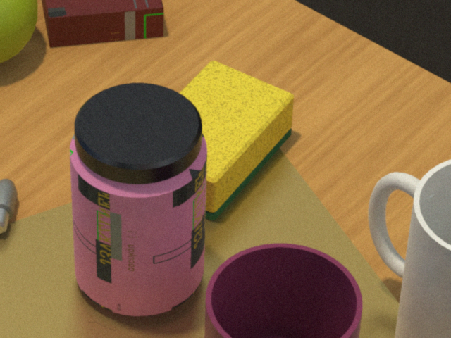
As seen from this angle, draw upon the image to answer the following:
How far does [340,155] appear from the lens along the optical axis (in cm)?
117.3

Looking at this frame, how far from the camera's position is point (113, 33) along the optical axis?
1242 millimetres

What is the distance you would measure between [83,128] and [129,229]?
0.201 ft

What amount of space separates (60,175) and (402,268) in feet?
0.751

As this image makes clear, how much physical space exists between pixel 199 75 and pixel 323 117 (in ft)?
0.290

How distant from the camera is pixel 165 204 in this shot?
39.57 inches

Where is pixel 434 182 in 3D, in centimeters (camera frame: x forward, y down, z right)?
(101.0, 0.7, 11.4)

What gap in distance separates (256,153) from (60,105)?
142 mm

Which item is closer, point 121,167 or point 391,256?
point 121,167

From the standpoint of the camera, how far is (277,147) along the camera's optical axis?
1.171 m

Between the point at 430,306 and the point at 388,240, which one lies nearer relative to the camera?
the point at 430,306

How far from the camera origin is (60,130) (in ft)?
3.882

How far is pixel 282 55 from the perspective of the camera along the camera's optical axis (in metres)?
1.242

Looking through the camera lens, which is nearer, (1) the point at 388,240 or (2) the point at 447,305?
(2) the point at 447,305

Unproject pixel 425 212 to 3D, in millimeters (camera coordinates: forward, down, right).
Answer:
(1020, 24, 110)

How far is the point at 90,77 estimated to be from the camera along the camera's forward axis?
1221 mm

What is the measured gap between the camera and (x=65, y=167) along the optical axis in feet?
3.803
